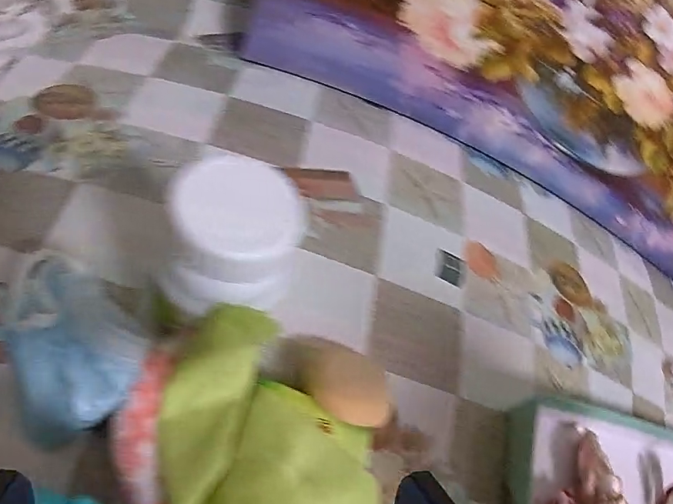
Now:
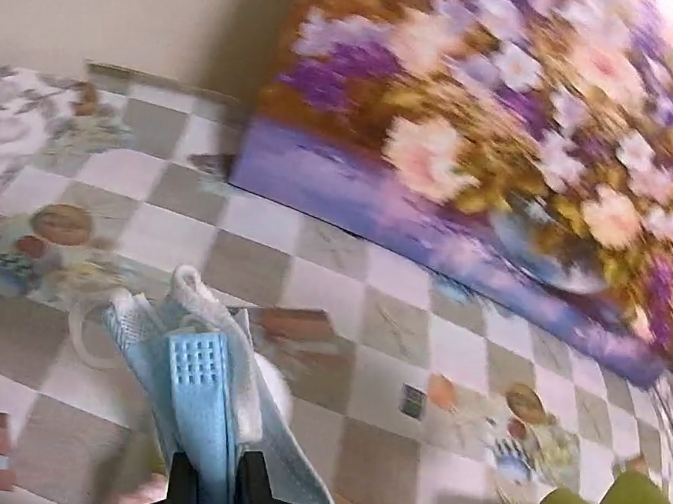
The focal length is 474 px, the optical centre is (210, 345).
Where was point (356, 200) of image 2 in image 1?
[376, 68]
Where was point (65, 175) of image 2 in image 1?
[66, 60]
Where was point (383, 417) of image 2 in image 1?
[418, 281]
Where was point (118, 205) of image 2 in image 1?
[122, 81]
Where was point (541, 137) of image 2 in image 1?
[563, 4]
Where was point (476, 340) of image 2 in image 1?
[514, 214]
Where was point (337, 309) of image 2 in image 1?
[361, 171]
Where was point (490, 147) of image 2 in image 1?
[511, 12]
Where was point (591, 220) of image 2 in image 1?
[624, 95]
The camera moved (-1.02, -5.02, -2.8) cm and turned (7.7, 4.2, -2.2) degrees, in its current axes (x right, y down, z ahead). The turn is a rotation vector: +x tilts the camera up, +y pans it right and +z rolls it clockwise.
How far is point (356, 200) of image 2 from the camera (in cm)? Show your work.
Match in image 1: (376, 68)
Lens distortion: too large to triangulate
Estimated depth ≈ 38.5 cm
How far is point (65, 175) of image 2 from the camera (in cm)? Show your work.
Match in image 1: (66, 60)
Lens distortion: too large to triangulate
Estimated depth ≈ 37.8 cm
